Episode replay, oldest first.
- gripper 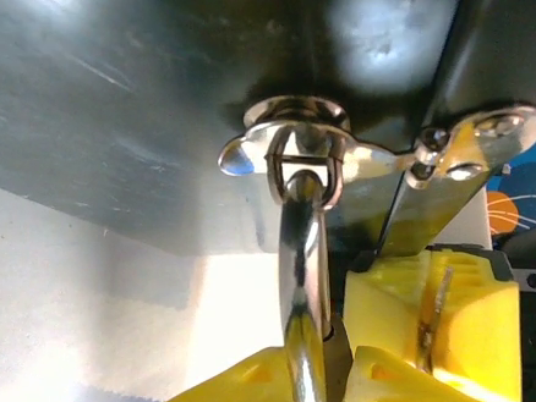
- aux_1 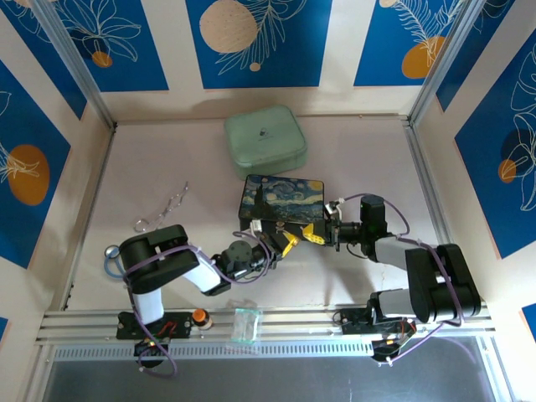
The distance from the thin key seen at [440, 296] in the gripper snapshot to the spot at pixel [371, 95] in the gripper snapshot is 7 cm.
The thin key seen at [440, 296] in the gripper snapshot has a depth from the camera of 12 cm.
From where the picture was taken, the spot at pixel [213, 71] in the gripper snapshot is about 7 cm away.
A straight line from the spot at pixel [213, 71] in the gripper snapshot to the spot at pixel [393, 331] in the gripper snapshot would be 9 cm long.
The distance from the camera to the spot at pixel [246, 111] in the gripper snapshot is 7 cm.
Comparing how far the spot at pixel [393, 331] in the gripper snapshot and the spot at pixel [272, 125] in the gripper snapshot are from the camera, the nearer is the spot at pixel [272, 125] in the gripper snapshot.
